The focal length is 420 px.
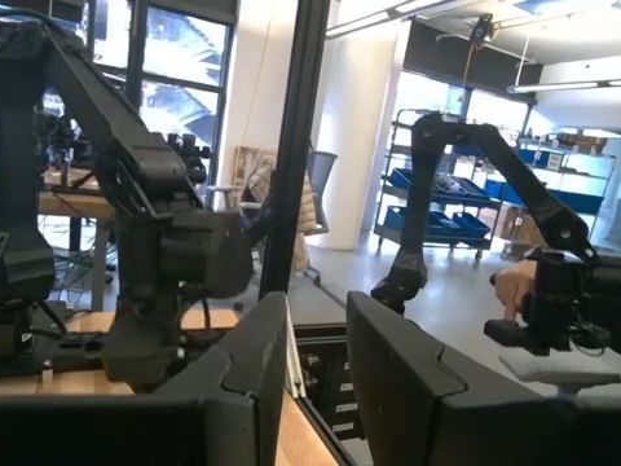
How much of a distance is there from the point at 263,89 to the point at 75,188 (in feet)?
10.05

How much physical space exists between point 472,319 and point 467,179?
250.4cm

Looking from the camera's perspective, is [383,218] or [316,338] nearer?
[316,338]

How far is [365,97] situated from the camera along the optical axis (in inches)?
182.70

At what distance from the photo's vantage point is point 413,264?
2.400 feet

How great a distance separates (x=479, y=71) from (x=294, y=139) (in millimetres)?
5509

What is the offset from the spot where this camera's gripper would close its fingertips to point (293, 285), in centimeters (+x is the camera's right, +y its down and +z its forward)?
(-15.3, 41.7, 338.3)

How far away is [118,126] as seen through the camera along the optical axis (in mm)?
375

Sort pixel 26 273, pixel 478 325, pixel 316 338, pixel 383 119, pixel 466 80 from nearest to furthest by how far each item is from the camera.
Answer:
pixel 26 273 < pixel 316 338 < pixel 478 325 < pixel 383 119 < pixel 466 80

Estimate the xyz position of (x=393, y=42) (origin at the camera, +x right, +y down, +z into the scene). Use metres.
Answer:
(0.890, -2.049, 4.561)

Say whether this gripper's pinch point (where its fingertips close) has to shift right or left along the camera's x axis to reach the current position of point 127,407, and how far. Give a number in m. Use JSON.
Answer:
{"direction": "left", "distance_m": 0.018}

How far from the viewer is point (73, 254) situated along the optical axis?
273.8 centimetres

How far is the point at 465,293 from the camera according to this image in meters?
4.17

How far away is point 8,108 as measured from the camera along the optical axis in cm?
44.4

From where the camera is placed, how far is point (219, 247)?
1.134ft

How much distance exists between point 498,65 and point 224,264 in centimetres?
595.2

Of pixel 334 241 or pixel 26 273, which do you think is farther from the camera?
pixel 334 241

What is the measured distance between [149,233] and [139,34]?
1.71m

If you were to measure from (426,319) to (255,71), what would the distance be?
299.0 centimetres

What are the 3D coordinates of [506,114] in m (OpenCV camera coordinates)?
(2.513, -1.523, 5.544)

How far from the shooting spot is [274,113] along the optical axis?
450.5 centimetres

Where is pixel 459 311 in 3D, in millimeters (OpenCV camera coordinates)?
(1259, 664, 3619)

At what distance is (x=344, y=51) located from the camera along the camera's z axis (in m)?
4.55

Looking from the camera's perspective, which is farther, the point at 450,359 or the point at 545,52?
the point at 545,52

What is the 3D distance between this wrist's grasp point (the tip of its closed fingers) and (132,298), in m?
0.32

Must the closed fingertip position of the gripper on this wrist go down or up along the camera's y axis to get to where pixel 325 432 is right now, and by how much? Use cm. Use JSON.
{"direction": "down", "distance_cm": 22.7}

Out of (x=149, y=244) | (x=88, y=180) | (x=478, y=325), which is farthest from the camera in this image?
(x=478, y=325)
